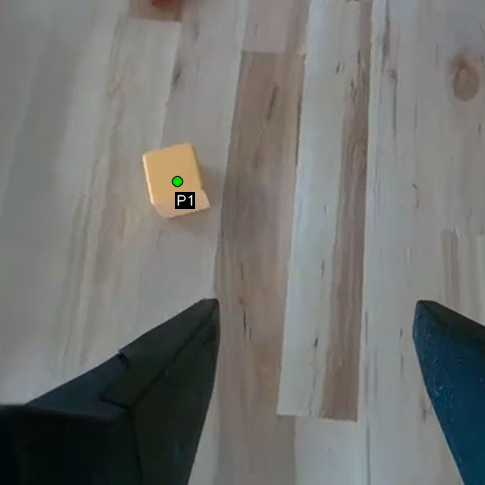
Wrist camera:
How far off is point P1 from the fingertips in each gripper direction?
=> Left: 6.9 cm / up: 0.8 cm / forward: 13.8 cm
